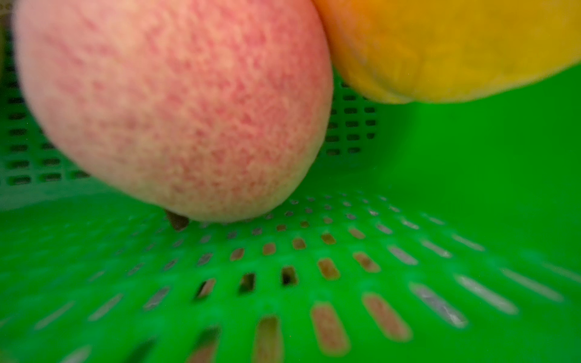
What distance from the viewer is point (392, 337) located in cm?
2.8

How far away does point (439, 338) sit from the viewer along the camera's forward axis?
0.085 feet

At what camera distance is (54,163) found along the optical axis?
0.087 metres

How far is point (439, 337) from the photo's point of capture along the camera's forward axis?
2.6 centimetres

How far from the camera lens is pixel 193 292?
0.037 meters

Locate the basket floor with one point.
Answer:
[408,251]

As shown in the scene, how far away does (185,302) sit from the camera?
0.116ft

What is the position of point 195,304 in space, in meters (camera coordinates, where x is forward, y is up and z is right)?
(0.035, -0.020, -0.017)

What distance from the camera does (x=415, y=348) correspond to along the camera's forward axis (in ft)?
0.086

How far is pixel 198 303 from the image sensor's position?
0.036 metres
